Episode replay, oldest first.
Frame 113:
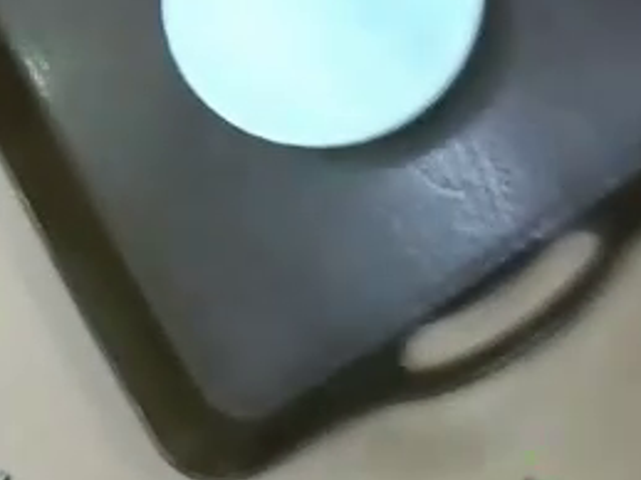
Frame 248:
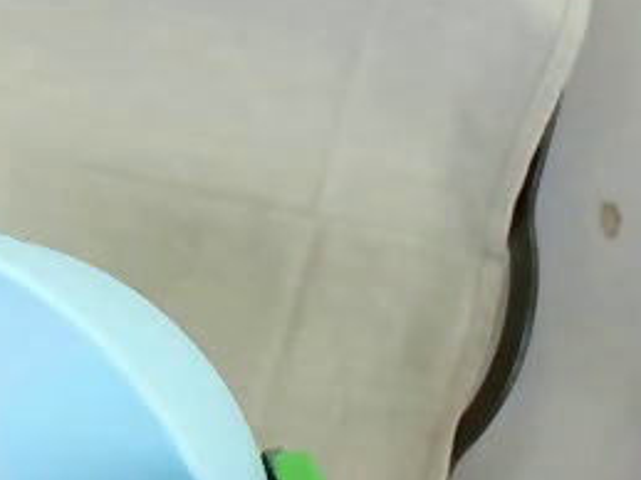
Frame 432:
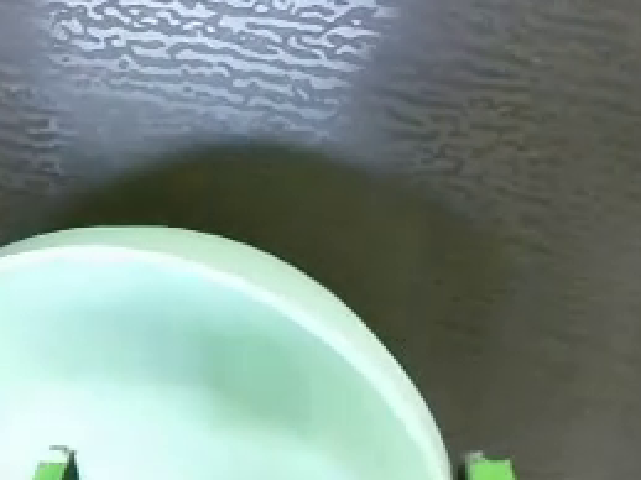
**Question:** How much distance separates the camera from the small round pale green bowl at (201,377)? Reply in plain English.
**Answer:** Looks like 162 mm.

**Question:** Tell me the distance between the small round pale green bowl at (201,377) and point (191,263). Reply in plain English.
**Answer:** Around 38 mm.

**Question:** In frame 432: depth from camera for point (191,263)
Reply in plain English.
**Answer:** 131 mm or so.

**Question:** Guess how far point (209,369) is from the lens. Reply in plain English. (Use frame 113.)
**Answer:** Depth: 369 mm.

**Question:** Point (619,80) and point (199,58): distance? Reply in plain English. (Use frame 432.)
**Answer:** Straight line: 82 mm.

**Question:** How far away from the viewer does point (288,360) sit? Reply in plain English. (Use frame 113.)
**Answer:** Depth: 358 mm.

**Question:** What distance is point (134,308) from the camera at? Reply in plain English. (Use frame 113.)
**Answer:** Estimated at 373 mm.

